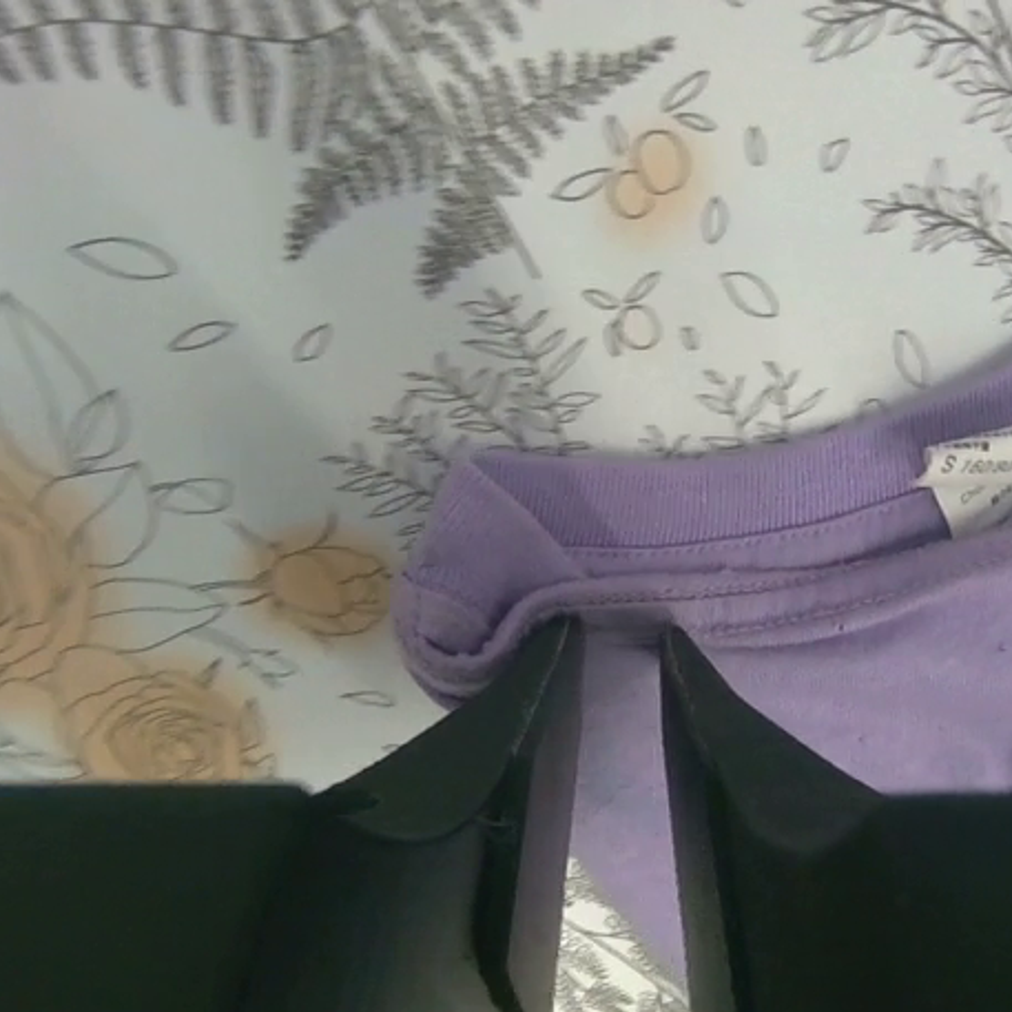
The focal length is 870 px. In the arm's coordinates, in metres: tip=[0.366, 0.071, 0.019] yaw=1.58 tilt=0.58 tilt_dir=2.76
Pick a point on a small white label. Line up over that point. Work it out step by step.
Small white label: pixel (979, 477)
Going straight down, the gripper lands at: (605, 631)
Offset right in the image ≈ 0.070 m
Offset up in the image ≈ 0.024 m
Image right, in the arm's axes = (cos(yaw), sin(yaw)) = (cos(1.58), sin(1.58)) = (-0.009, 1.000)
Image up, in the arm's axes = (-sin(yaw), cos(yaw)) = (-1.000, -0.009)
Move = offset right × image right + offset up × image up = 0.070 × (-0.009, 1.000) + 0.024 × (-1.000, -0.009) = (-0.025, 0.070) m
New position = tip + move = (0.366, 0.071) + (-0.025, 0.070) = (0.341, 0.141) m
Length of the move = √((-0.025)² + 0.070²) = 0.074 m
Lined up already (within 0.02 m)? 0.074 ≥ 0.02, so no
